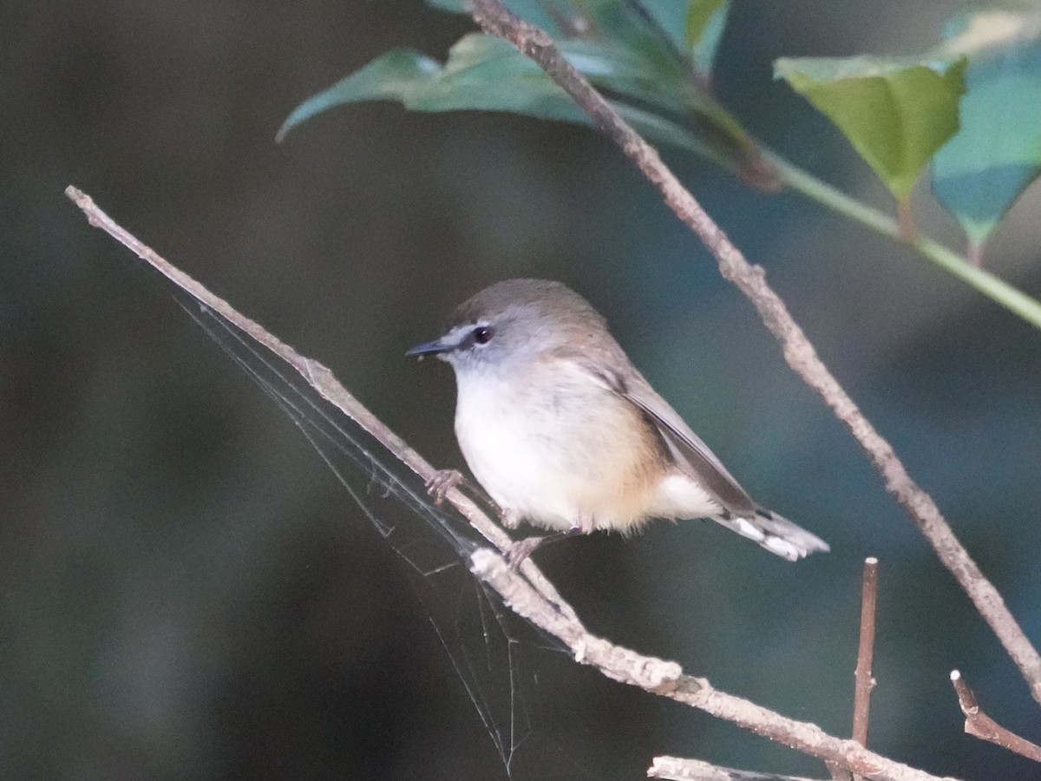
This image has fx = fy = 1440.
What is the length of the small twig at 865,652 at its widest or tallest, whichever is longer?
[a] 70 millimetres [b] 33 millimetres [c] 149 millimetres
[b] 33 millimetres
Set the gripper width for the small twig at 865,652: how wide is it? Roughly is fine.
3 millimetres
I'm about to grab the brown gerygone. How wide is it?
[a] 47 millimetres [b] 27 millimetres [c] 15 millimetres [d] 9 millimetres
[a] 47 millimetres
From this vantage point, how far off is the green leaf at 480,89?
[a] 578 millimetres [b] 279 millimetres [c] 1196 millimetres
[b] 279 millimetres
